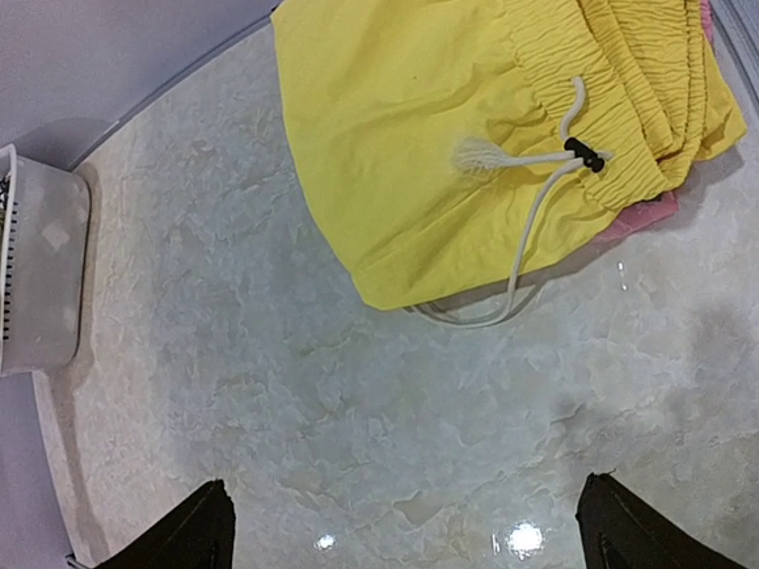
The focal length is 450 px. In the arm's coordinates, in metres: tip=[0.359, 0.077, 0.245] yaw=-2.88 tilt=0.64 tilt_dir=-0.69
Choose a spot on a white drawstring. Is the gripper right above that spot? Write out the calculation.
White drawstring: pixel (476, 155)
Spot straight below the gripper: (535, 371)
Offset right in the image ≈ -0.014 m
Offset up in the image ≈ 0.129 m
Image right, in the arm's axes = (cos(yaw), sin(yaw)) = (cos(-2.88), sin(-2.88)) = (-0.966, -0.259)
Image up, in the arm's axes = (-sin(yaw), cos(yaw)) = (0.259, -0.966)
Move = offset right × image right + offset up × image up = -0.014 × (-0.966, -0.259) + 0.129 × (0.259, -0.966) = (0.047, -0.121) m
Goal = tip + move = (0.359, 0.077) + (0.047, -0.121) = (0.406, -0.044) m
Length of the move = √(0.047² + (-0.121)²) = 0.130 m
Lined up (within 0.02 m)? 0.130 ≥ 0.02, so no
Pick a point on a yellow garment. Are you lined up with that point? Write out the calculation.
Yellow garment: pixel (407, 60)
Spot straight below the gripper: (535, 371)
Offset right in the image ≈ -0.057 m
Offset up in the image ≈ 0.205 m
Image right, in the arm's axes = (cos(yaw), sin(yaw)) = (cos(-2.88), sin(-2.88)) = (-0.966, -0.259)
Image up, in the arm's axes = (-sin(yaw), cos(yaw)) = (0.259, -0.966)
Move = offset right × image right + offset up × image up = -0.057 × (-0.966, -0.259) + 0.205 × (0.259, -0.966) = (0.108, -0.183) m
Goal = tip + move = (0.359, 0.077) + (0.108, -0.183) = (0.467, -0.106) m
Length of the move = √(0.108² + (-0.183)²) = 0.212 m
Lined up (within 0.02 m)? 0.212 ≥ 0.02, so no
